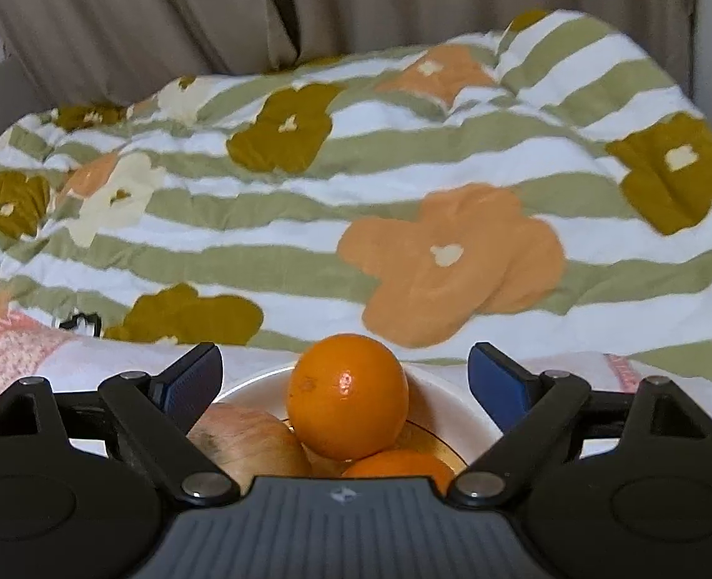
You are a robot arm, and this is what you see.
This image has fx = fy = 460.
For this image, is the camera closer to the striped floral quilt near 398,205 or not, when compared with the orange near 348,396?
No.
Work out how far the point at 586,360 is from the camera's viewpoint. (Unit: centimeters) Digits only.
27
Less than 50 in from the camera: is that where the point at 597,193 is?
Yes.
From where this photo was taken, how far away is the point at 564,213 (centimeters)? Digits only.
53
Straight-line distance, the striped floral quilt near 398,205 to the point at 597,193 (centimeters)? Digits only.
27
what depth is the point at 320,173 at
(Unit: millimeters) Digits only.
742
